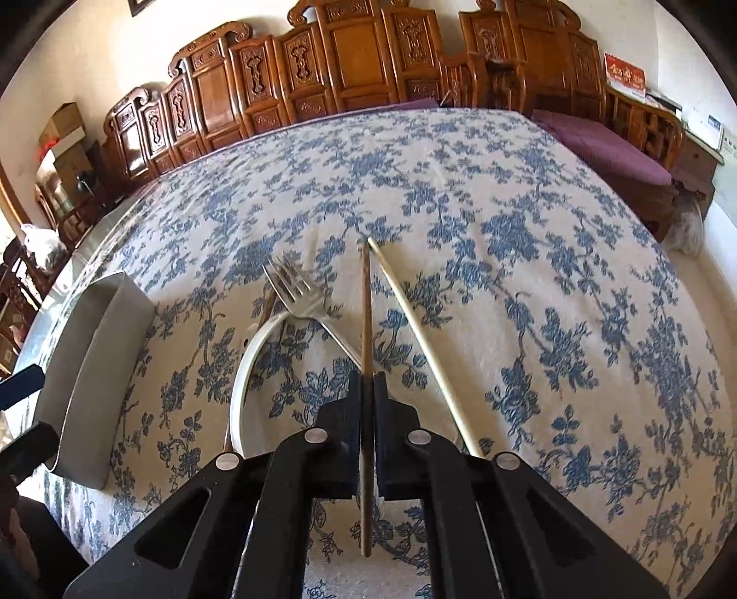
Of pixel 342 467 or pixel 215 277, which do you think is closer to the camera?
pixel 342 467

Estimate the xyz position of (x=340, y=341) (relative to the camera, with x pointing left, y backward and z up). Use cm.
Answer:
(1.6, -17.4, -1.9)

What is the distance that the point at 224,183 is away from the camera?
1.335 feet

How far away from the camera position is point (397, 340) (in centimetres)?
17.0

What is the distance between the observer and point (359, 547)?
0.102 meters

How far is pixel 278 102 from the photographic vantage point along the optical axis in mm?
969

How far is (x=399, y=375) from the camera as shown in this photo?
156 millimetres

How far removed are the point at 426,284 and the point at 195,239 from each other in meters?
0.288

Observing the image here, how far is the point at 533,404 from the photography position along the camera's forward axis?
0.129 meters

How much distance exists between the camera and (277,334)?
0.622ft

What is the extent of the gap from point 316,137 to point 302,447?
1.741ft

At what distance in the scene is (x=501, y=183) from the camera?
0.261m

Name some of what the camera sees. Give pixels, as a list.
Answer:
- brown chopstick (366, 314)

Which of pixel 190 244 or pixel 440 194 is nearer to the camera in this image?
pixel 440 194

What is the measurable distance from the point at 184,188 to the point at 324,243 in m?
0.457

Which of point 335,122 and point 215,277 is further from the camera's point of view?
point 335,122

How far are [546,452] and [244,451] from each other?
0.541 feet

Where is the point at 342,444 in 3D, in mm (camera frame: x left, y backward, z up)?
(7, -79, -40)
